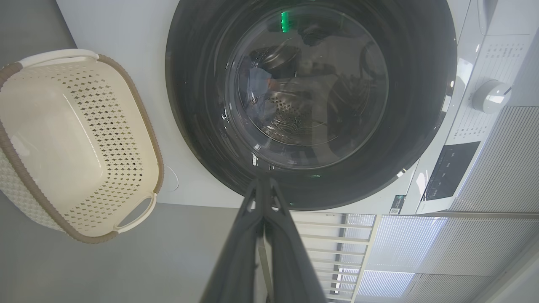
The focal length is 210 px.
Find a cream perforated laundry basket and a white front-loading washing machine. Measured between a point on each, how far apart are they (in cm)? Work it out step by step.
Cream perforated laundry basket: at (81, 162), depth ≈ 41.5 cm
White front-loading washing machine: at (305, 91), depth ≈ 41.3 cm
Difference across the image ≈ 48.8 cm
Depth difference = 41.5 − 41.3 = 0.2 cm
Total distance = √(difference across the image² + depth difference²) = √(48.8² + 0.2²) = 48.8 cm
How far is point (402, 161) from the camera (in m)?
0.36
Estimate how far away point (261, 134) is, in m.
0.47
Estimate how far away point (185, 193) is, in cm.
55.0
